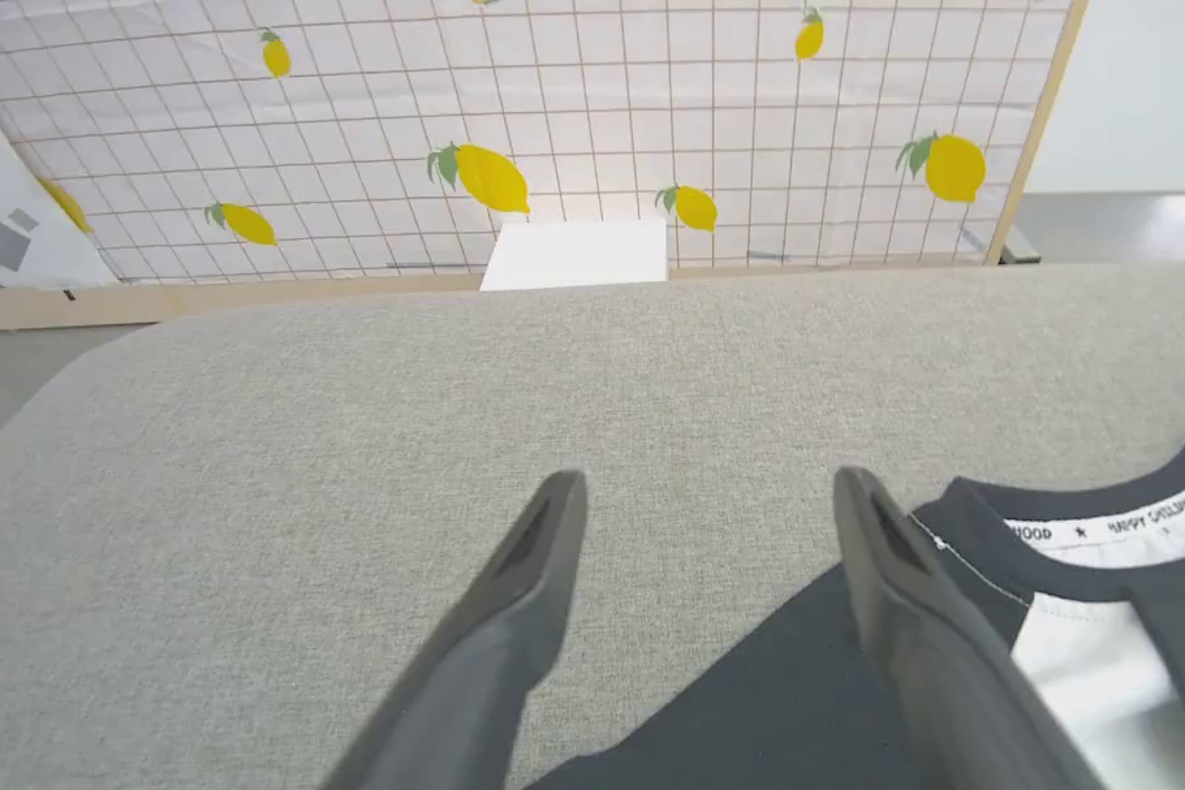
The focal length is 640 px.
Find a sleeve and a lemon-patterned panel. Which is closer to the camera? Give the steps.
Sleeve: at (755, 782), depth ≈ 17.8 cm
Lemon-patterned panel: at (638, 119), depth ≈ 75.9 cm
Depths: 17.8 < 75.9
Closer: sleeve
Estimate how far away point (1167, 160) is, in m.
0.97
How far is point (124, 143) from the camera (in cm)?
75.7
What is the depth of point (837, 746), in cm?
18.3
